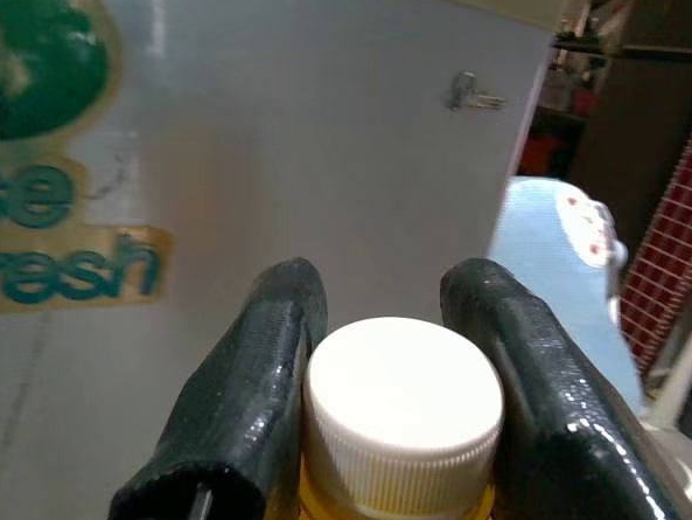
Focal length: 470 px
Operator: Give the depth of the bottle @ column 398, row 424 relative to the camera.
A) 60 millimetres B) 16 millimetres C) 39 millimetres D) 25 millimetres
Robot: A)
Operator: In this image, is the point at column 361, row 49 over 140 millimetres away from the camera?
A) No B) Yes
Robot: B)
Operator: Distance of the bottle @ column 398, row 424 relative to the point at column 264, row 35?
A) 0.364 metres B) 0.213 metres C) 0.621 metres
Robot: B)
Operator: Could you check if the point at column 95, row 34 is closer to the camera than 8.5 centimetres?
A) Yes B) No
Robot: B)
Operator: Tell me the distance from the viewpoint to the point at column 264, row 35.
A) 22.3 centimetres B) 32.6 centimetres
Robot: A)
